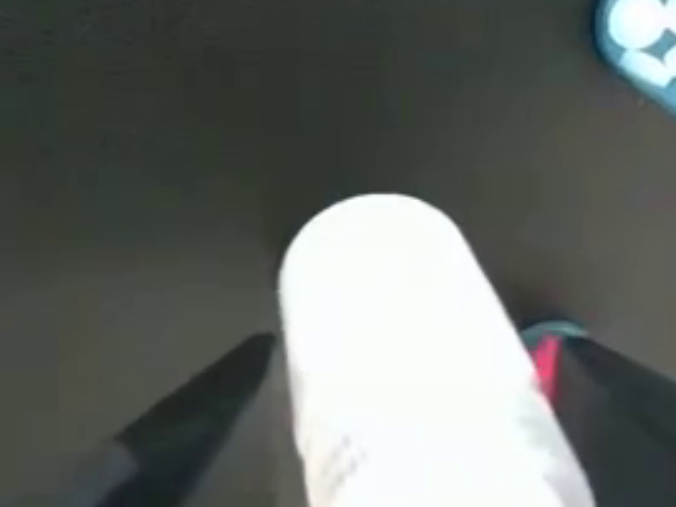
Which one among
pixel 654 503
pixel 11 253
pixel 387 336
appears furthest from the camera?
pixel 11 253

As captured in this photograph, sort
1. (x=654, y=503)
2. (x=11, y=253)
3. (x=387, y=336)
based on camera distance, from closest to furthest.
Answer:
1. (x=654, y=503)
2. (x=387, y=336)
3. (x=11, y=253)

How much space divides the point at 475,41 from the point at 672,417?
0.233ft

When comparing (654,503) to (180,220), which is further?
(180,220)

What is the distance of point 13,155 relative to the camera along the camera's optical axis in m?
0.129

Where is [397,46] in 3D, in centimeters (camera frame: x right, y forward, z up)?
(0.9, 12.8, 3.3)

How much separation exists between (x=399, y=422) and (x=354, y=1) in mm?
67

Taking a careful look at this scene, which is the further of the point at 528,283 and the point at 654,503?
the point at 528,283

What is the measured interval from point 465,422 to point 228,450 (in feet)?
0.087

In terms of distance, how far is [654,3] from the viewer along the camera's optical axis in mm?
116

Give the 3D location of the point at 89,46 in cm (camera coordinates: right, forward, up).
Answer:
(-3.7, 12.2, 3.1)

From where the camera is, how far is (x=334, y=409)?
0.307 ft

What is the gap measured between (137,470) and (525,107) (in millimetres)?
93

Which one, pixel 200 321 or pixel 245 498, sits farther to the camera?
pixel 200 321

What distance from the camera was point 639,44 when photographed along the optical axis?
0.118m

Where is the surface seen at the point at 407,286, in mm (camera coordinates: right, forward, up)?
(9, 111, -4)

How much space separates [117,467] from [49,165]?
0.074 metres

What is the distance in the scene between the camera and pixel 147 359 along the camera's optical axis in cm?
15.0

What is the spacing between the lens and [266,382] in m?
0.091

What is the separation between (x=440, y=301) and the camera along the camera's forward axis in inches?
4.26

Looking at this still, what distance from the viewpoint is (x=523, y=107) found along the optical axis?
0.445ft

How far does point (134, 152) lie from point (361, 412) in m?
0.063

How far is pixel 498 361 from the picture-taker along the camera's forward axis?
99mm
